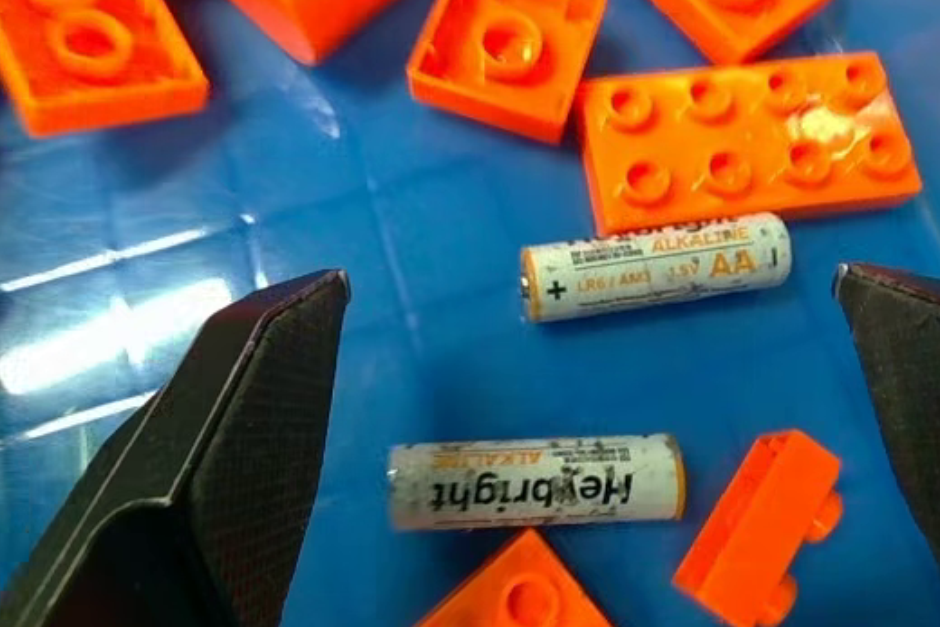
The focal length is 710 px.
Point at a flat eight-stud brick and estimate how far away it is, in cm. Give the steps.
Position in the image: (745, 159)
Edge pixels: (584, 158), (902, 125)
Size in the image = √((902 - 584)² + (158 - 125)²) = 320 px
Real size ≈ 6.2 cm
Depth = focal length · real size / size in the image = 710 · 6.2 / 320 = 13.8 cm
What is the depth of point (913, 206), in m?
0.141
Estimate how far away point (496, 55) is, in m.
0.137
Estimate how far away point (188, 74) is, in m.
0.128
